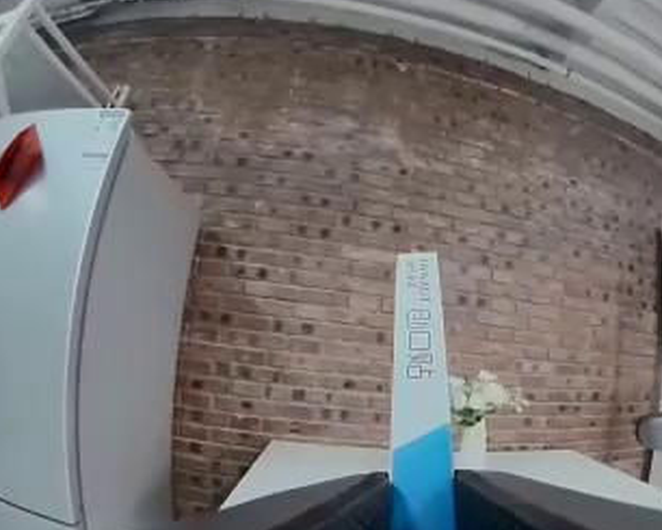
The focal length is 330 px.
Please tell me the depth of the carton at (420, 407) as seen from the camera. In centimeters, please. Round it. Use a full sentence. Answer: The carton at (420, 407) has a depth from the camera of 11 centimeters.
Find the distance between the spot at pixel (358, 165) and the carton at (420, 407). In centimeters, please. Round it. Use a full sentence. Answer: The vector from the spot at pixel (358, 165) to the carton at (420, 407) has a length of 129 centimeters.
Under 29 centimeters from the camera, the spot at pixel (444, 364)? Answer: yes
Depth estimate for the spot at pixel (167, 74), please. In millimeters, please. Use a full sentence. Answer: The estimated depth of the spot at pixel (167, 74) from the camera is 1464 millimeters.
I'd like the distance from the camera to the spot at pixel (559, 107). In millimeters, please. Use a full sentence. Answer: Looking through the camera, the spot at pixel (559, 107) is about 1422 millimeters away.
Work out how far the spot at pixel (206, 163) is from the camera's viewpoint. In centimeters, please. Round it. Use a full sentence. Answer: Relative to the camera, the spot at pixel (206, 163) sits at a depth of 133 centimeters.
